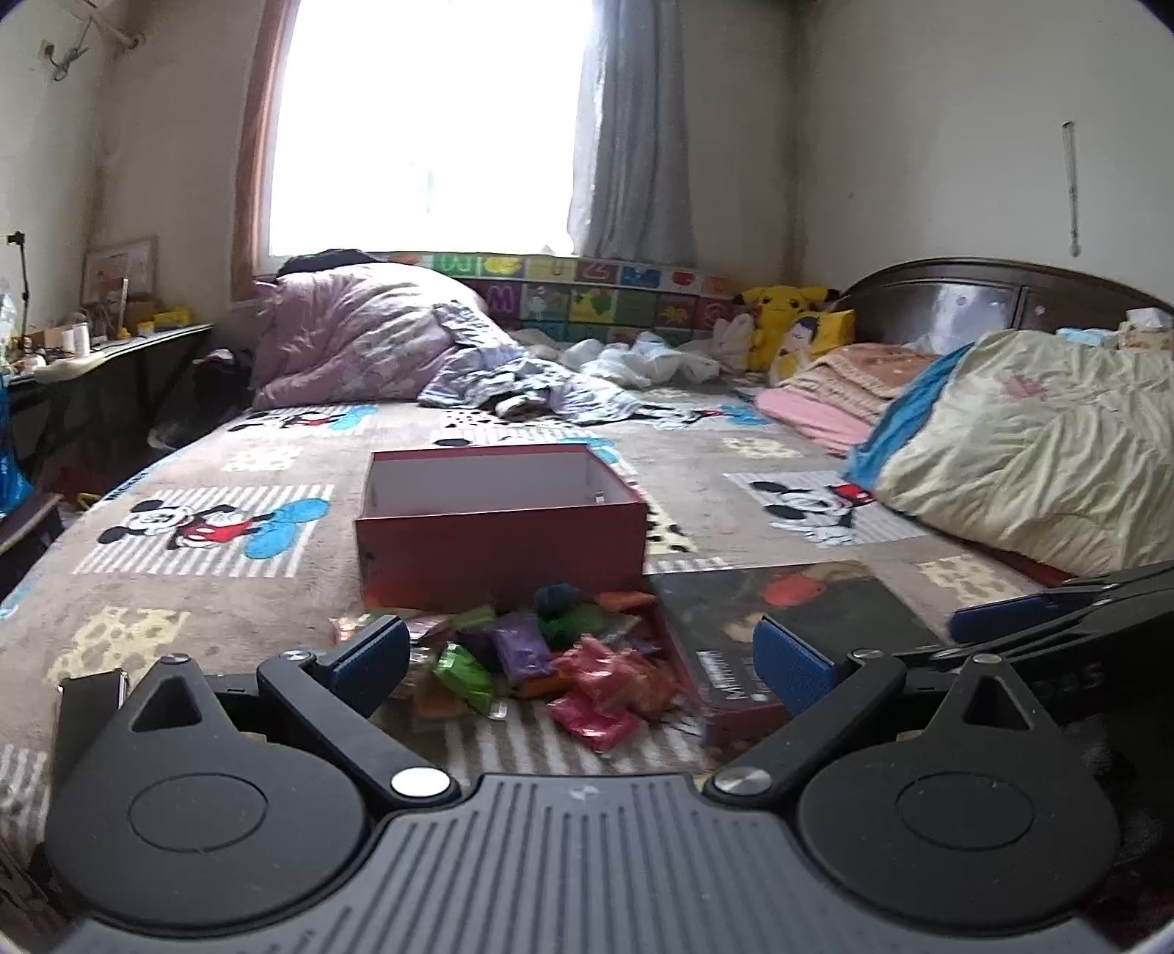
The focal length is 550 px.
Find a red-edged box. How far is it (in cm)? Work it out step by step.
Pixel: (454, 528)
Edge pixels: (356, 533), (646, 522)
Apparent size = √((646 - 356)² + (533 - 522)²) = 290 px
True size ≈ 26.5 cm
Distance = focal length · true size / apparent size = 550 · 26.5 / 290 = 50.3 cm
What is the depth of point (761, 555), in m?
0.658
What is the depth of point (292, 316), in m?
1.313
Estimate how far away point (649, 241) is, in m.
1.885
